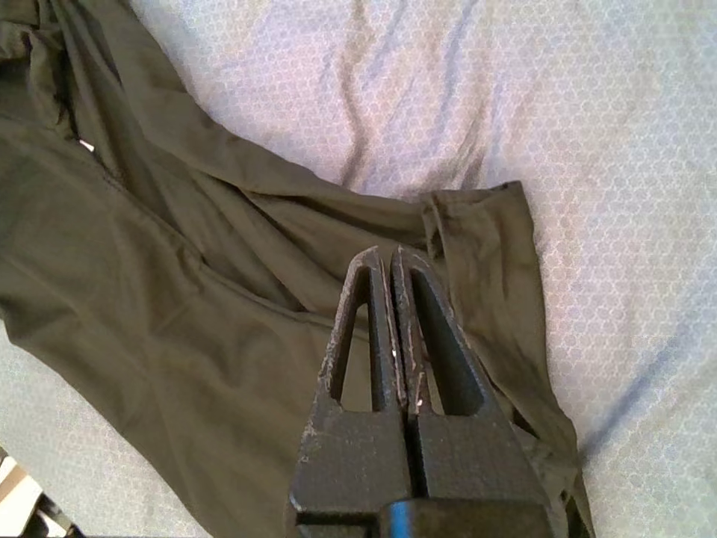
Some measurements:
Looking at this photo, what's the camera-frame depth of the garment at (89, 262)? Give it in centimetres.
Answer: The camera is 35 centimeters from the garment at (89, 262).
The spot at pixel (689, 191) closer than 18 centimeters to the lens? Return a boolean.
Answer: false
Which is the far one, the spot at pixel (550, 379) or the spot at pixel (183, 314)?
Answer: Probably the spot at pixel (183, 314).
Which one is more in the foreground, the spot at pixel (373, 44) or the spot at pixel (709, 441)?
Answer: the spot at pixel (709, 441)
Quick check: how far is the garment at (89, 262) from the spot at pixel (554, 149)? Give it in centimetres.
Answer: approx 33 centimeters
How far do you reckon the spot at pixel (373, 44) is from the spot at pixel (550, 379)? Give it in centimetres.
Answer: Looks like 25 centimeters.
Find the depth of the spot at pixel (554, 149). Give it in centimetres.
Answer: The depth is 29 centimeters.
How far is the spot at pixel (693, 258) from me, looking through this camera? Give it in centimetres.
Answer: About 27 centimeters.
